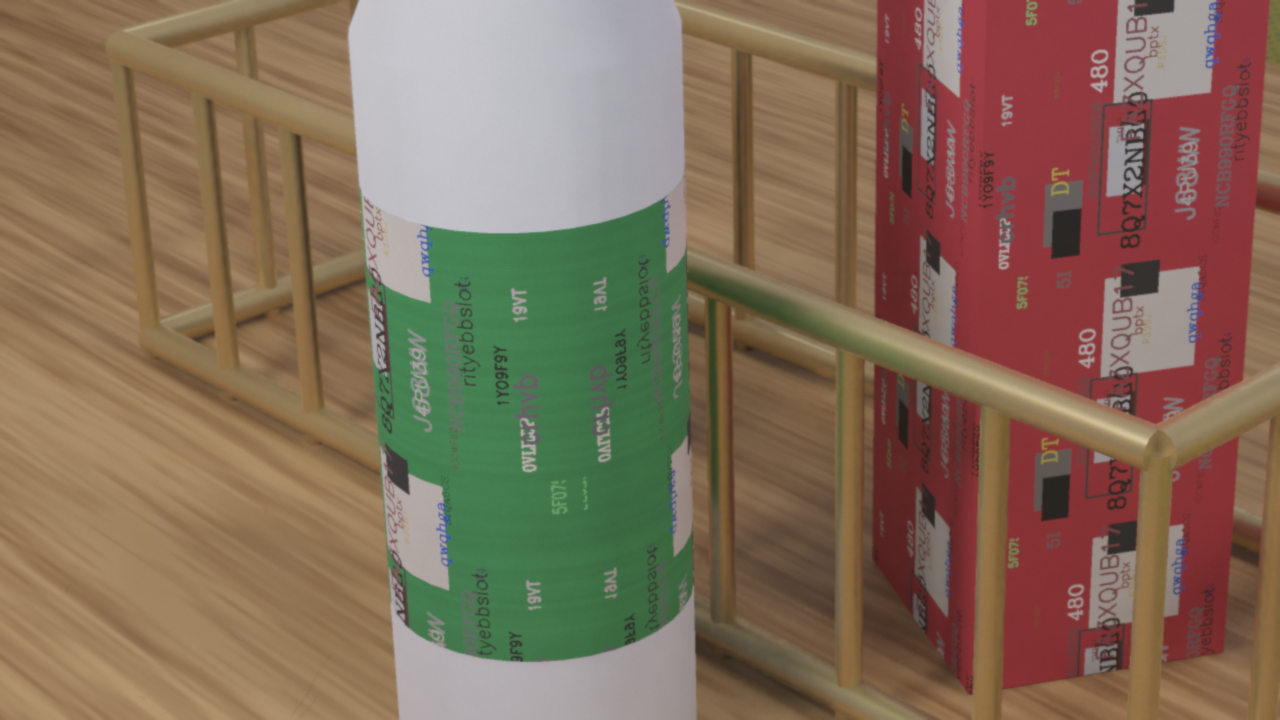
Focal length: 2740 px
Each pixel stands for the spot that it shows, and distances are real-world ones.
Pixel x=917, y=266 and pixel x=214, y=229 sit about 25.8 centimetres from each other.
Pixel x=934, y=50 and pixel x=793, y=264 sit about 30.9 centimetres from each other.
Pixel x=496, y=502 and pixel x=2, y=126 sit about 56.2 centimetres from each other.
